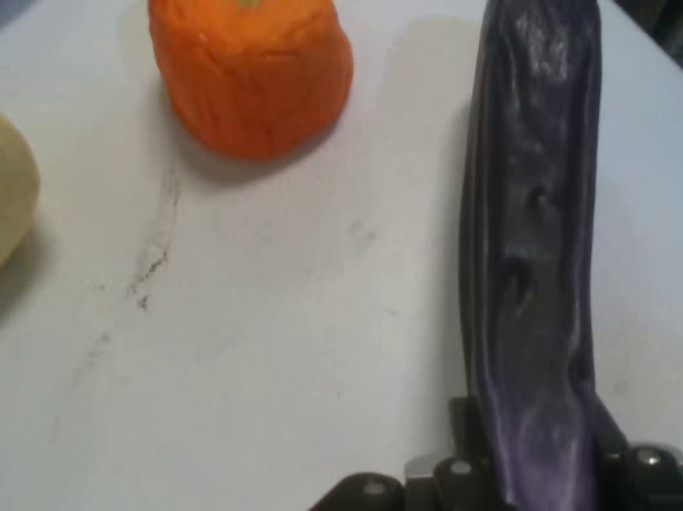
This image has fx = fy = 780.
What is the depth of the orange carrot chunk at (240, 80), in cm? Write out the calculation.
Actual size ≈ 6.1 cm
Edges: (164, 80), (351, 80)
Size in pixels = 351 - 164 = 187 px
Depth = focal length · actual size / size in pixels = 780 · 6.1 / 187 = 25.4 cm
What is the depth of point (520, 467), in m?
0.158
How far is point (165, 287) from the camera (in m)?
0.249
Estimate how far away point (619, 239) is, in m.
0.264
